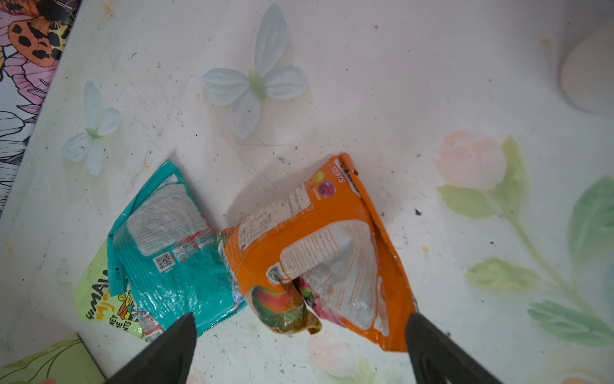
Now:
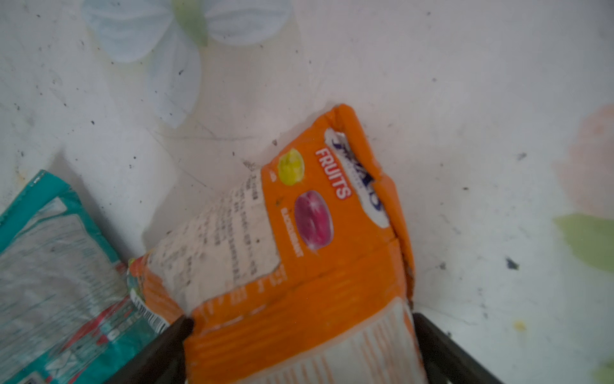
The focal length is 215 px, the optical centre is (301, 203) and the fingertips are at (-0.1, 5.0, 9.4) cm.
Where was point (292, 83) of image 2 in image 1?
[307, 118]
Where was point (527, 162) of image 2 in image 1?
[421, 158]
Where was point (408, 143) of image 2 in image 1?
[363, 149]
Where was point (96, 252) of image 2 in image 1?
[192, 204]
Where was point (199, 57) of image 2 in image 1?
[260, 104]
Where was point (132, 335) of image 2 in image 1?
[209, 248]
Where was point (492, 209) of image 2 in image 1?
[406, 182]
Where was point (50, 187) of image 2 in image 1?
[170, 168]
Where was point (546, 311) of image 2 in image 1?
[437, 239]
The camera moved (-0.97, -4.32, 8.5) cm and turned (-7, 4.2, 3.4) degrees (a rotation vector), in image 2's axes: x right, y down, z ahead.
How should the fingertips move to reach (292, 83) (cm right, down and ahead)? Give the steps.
In image 1: (307, 118)
Lens distortion: small
Corrected for the turn = (307, 118) rotated by (7, -4.2, -3.4) degrees = (285, 86)
Parallax in x = 285 − 292 = -7 px, too small to triangulate
Estimated depth ≈ 9.9 cm
Right of the camera ≈ -0.4 cm
Down from the camera ≈ -5.2 cm
Offset = (right, down, depth) − fingertips = (-0.4, -5.2, 9.9) − (-0.1, 5.0, 9.4) = (-0.3, -10.2, 0.5) cm
Would the fingertips close on that exact spot? no
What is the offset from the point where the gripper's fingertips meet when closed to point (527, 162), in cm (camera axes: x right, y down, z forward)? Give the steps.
In image 1: (421, 158)
Lens distortion: small
Corrected for the turn = (421, 158) rotated by (7, -4.2, -3.4) degrees = (401, 125)
Parallax in x = 401 − 527 = -126 px
Pixels from centre = 401 − 301 = 100 px
Depth = (focal length × move right − pixels from centre × move ahead) / parallax = (215 × (-0.97) − 100 × 8.5) / (-126) = (-208.55 − 850) / (-126) = -1058.55 / (-126) = 8.4 cm
Right of the camera = (x − centre x) × depth / focal length = (527 − 301) × 8.4 / 215 = 8.8 cm
Down from the camera = (y − centre y) × depth / focal length = (162 − 203) × 8.4 / 215 = -1.6 cm
Offset = (right, down, depth) − fingertips = (8.8, -1.6, 8.4) − (-0.1, 5.0, 9.4) = (8.9, -6.6, -1.0) cm
Would the fingertips close on that exact spot? no
